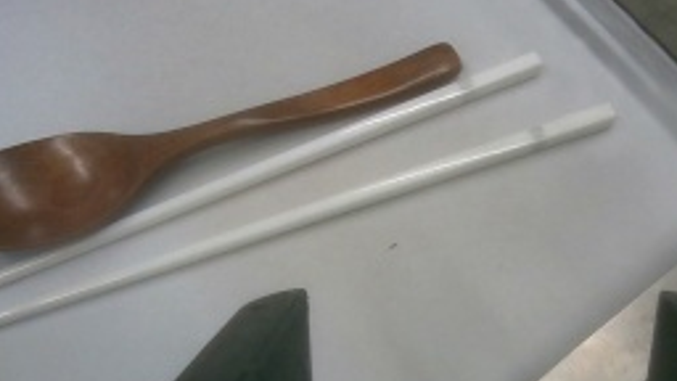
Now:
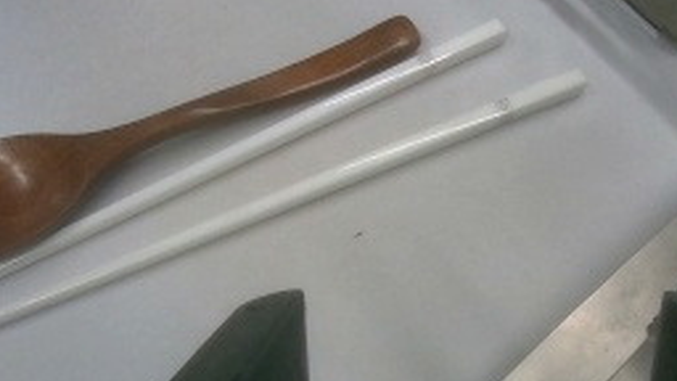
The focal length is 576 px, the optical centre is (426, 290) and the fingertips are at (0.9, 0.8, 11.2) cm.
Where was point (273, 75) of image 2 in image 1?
[320, 91]
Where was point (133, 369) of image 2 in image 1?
[171, 358]
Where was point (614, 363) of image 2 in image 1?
out of view
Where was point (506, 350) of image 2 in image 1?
[525, 366]
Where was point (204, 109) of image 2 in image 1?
[253, 120]
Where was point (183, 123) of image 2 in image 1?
[233, 130]
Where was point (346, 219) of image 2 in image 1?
[382, 231]
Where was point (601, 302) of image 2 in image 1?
[622, 325]
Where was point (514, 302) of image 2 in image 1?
[537, 321]
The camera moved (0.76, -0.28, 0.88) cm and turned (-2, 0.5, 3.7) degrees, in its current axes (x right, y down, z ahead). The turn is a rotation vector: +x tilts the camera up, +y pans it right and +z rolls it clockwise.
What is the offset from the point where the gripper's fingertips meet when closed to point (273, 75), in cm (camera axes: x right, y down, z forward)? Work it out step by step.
In image 1: (320, 91)
Lens distortion: small
Corrected for the turn = (320, 91) rotated by (2, -0.5, -3.7) degrees = (300, 75)
Disparity in x = 300 - 273 = 27 px
Pixels from centre = 300 - 426 = -126 px
Depth = (focal length · move right - pixels from centre · move ahead) / disparity = (576 · 0.76 - (-126) · 0.88) / 27 = (437.76 - (-110.88)) / 27 = 548.64 / 27 = 20.3 cm
Right of the camera = (x - centre x) · depth / focal length = (273 - 426) · 20.3 / 576 = -5.4 cm
Down from the camera = (y - centre y) · depth / focal length = (75 - 290) · 20.3 / 576 = -7.6 cm
From the fingertips = (right, down, depth) - fingertips = (-5.4, -7.6, 20.3) - (0.9, 0.8, 11.2) = (-6.3, -8.4, 9.1) cm
Between the fingers? no
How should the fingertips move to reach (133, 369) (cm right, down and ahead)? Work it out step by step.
In image 1: (171, 358)
Lens distortion: small
Corrected for the turn = (171, 358) rotated by (2, -0.5, -3.7) degrees = (170, 354)
Disparity in x = 170 - 133 = 37 px
Pixels from centre = 170 - 426 = -256 px
Depth = (focal length · move right - pixels from centre · move ahead) / disparity = (576 · 0.76 - (-256) · 0.88) / 37 = (437.76 - (-225.28)) / 37 = 663.04 / 37 = 17.9 cm
Right of the camera = (x - centre x) · depth / focal length = (133 - 426) · 17.9 / 576 = -9.1 cm
Down from the camera = (y - centre y) · depth / focal length = (369 - 290) · 17.9 / 576 = 2.5 cm
From the fingertips = (right, down, depth) - fingertips = (-9.1, 2.5, 17.9) - (0.9, 0.8, 11.2) = (-10.0, 1.7, 6.7) cm
Between the fingers? no
